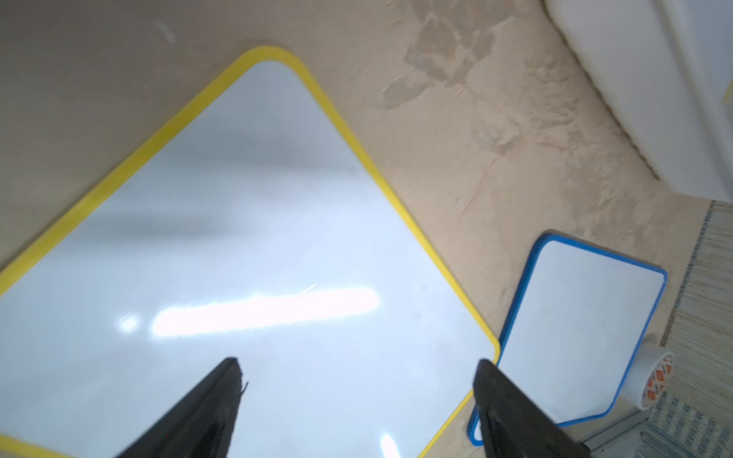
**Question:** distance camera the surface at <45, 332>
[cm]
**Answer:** Around 12.0 cm.

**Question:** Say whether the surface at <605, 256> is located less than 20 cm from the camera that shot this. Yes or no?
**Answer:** no

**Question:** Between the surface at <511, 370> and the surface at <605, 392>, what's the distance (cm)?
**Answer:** Just about 22.5 cm.

